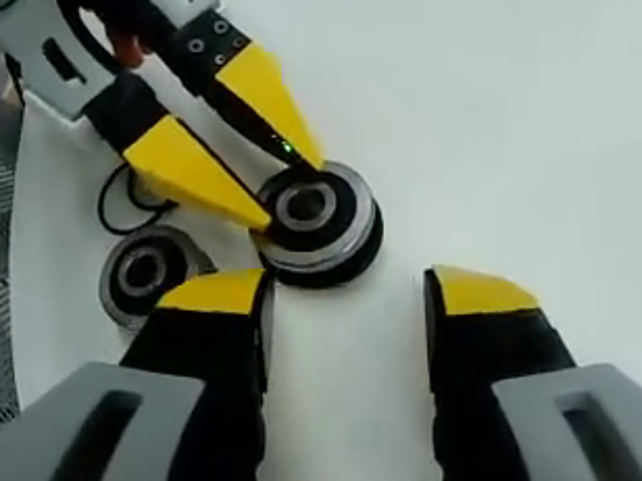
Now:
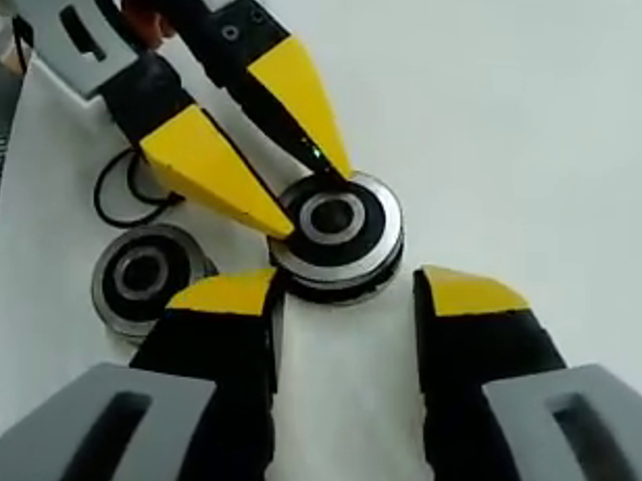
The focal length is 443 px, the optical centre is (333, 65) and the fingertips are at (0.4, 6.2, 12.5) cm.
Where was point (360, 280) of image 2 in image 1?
[337, 261]
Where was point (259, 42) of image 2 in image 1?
[223, 51]
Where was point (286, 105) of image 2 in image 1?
[254, 106]
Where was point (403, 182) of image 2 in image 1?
[382, 176]
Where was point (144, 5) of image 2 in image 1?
[123, 29]
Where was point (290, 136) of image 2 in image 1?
[262, 134]
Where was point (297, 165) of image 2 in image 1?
[274, 161]
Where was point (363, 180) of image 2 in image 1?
[334, 168]
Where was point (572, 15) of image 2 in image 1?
out of view
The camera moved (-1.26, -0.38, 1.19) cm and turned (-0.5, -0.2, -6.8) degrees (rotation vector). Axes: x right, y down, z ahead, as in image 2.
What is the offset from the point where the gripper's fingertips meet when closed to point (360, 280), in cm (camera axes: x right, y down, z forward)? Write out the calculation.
In image 1: (337, 261)
Lens distortion: too large to triangulate
Depth by eye ≈ 11.5 cm
Right of the camera ≈ 0.8 cm
Down from the camera ≈ 6.1 cm
From the fingertips = (right, down, depth) − fingertips = (0.8, 6.1, 11.5) − (0.4, 6.2, 12.5) = (0.4, -0.1, -1.0) cm
Would the fingertips close on that exact spot? yes
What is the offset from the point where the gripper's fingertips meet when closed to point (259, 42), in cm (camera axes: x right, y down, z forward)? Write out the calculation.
In image 1: (223, 51)
Lens distortion: small
Without the rotation = (223, 51) rotated by (0.5, 0.2, 6.8) degrees = (227, 34)
Parallax in x = 227 − 259 = -32 px
Pixels from centre = 227 − 333 = -106 px
Depth = (focal length × move right − pixels from centre × move ahead) ÷ parallax = (443 × (-1.26) − (-106) × 1.19) ÷ (-32) = (-558.18 − (-126.14)) ÷ (-32) = -432.04 ÷ (-32) = 13.5 cm
Right of the camera = (x − centre x) × depth ÷ focal length = (259 − 333) × 13.5 ÷ 443 = -2.3 cm
Down from the camera = (y − centre y) × depth ÷ focal length = (42 − 65) × 13.5 ÷ 443 = -0.7 cm
From the fingertips = (right, down, depth) − fingertips = (-2.3, -0.7, 13.5) − (0.4, 6.2, 12.5) = (-2.7, -6.9, 1.0) cm
Would the fingertips close on that exact spot? no
